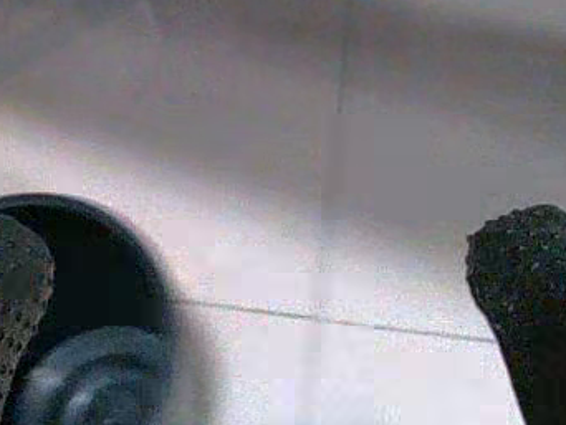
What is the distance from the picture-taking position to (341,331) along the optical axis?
27.05 inches

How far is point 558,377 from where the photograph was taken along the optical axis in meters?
0.085

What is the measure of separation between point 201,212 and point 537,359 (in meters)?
0.678

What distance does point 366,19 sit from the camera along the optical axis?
0.851m

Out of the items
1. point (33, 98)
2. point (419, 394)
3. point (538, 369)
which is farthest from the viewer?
point (33, 98)

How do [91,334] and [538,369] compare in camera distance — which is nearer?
[538,369]

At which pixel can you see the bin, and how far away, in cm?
[75,374], 66.8 cm

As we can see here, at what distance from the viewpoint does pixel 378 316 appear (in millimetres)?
691

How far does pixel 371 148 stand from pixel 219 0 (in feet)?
0.968

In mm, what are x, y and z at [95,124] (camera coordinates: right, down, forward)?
(-234, -109, 811)

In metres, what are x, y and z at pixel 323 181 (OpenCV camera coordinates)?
(0.043, -0.036, 0.760)

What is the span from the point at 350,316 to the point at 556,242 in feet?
2.012

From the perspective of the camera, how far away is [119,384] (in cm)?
66.4

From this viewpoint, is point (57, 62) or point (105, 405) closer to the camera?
point (105, 405)

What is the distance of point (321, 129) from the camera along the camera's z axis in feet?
2.588

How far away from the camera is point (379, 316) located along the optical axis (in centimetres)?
69.1

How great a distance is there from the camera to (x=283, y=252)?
728 millimetres

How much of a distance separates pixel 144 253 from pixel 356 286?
297mm
